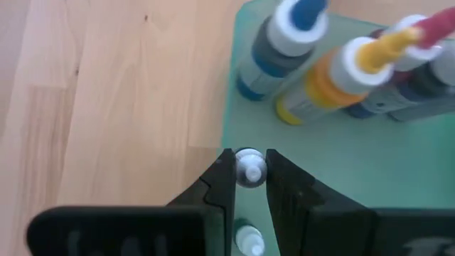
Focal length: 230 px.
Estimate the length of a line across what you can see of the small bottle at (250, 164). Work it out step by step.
Physical size ≈ 1.8 cm
Edge pixels: (250, 148), (252, 187)
Apparent size = √((252 − 250)² + (187 − 148)²) = 39 px
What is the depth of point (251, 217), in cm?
19.1
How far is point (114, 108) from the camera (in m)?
0.191
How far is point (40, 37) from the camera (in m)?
0.193
